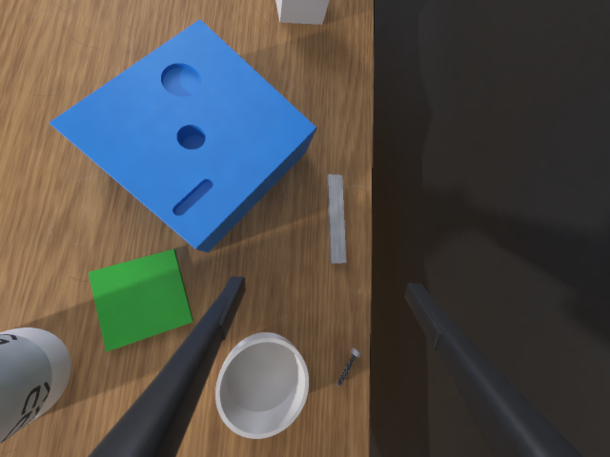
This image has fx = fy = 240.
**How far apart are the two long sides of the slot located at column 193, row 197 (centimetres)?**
0.7 cm

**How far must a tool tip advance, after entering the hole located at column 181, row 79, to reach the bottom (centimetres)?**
0.4 cm

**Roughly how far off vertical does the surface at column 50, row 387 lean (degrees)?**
1 degree

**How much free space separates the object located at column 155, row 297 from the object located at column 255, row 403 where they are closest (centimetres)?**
3.4 cm

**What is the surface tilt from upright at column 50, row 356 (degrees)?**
1 degree

